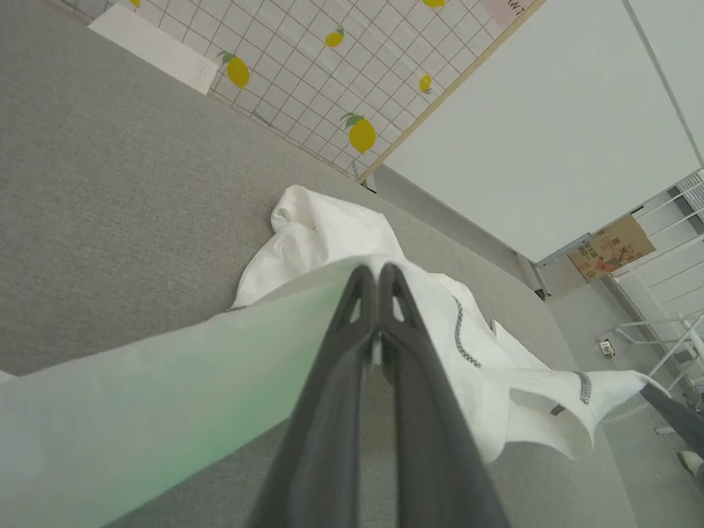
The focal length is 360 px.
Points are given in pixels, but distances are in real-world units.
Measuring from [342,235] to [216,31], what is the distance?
0.690 metres

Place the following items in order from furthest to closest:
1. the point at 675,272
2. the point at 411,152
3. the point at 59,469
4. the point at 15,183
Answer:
the point at 675,272 → the point at 411,152 → the point at 15,183 → the point at 59,469

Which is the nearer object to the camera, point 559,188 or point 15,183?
point 15,183

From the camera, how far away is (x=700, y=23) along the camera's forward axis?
965 millimetres

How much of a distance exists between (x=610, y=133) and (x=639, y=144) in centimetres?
16.8

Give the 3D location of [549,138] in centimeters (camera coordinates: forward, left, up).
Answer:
(123.4, -71.5, 45.6)

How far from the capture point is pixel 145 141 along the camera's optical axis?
0.288 m

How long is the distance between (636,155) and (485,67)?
817mm

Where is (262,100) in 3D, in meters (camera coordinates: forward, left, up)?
(0.869, 0.220, 0.405)

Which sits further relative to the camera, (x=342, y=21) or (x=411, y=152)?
(x=411, y=152)

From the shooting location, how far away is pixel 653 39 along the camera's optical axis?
99.6 cm

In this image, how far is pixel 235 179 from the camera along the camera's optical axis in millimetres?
331

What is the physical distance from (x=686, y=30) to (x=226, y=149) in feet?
4.775

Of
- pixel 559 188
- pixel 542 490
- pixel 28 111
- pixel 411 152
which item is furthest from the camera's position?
pixel 559 188

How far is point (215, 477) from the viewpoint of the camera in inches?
8.13

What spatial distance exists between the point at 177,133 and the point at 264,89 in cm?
61.5

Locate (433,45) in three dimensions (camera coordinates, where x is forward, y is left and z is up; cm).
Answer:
(78.2, -18.5, 49.9)

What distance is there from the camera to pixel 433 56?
31.48 inches

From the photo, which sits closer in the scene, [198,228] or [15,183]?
[15,183]

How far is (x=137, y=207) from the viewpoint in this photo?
0.253 m

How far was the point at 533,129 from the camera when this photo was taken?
119.8 cm

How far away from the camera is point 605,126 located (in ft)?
3.973

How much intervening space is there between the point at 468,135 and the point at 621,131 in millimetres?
598
